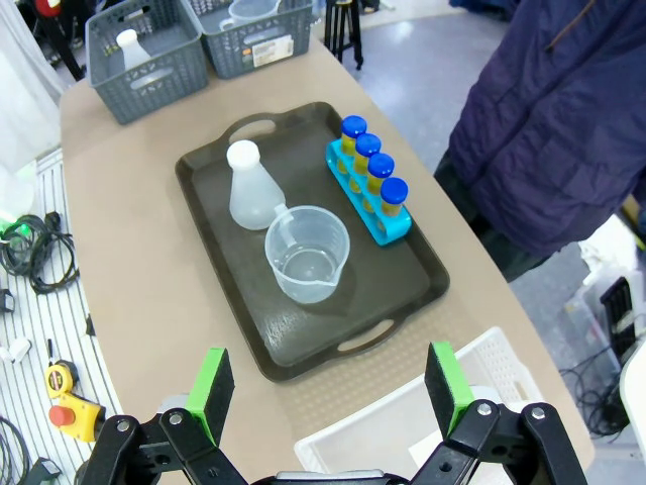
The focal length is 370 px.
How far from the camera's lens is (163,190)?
1.871ft

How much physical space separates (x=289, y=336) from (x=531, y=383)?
1.078ft

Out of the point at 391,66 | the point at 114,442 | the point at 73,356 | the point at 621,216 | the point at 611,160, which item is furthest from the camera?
the point at 391,66

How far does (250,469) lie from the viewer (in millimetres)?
417

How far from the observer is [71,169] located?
589 millimetres

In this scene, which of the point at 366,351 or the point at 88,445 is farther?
the point at 88,445

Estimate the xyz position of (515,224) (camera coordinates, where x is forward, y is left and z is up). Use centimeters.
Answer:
(59.9, -34.5, 4.5)

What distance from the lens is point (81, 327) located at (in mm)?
610

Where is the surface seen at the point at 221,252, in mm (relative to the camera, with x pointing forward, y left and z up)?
(524, 150, -3)

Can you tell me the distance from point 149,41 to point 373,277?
0.758 m

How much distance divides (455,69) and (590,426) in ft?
6.977

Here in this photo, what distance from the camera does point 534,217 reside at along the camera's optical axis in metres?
0.546

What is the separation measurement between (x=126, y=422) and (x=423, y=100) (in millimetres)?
2085

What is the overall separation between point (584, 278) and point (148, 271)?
1800 millimetres

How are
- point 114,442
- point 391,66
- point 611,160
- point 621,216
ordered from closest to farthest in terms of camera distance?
1. point 114,442
2. point 611,160
3. point 621,216
4. point 391,66

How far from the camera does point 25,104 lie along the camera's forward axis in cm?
129.4

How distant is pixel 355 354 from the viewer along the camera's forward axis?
0.443 meters

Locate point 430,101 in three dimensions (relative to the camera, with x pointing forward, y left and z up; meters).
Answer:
(1.877, -0.596, 0.828)

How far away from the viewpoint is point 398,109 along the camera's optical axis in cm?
183.9

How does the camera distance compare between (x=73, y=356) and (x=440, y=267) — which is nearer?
(x=440, y=267)

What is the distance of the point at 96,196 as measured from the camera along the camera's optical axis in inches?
22.26

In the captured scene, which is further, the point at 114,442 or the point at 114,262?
the point at 114,262

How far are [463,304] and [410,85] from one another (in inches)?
69.76
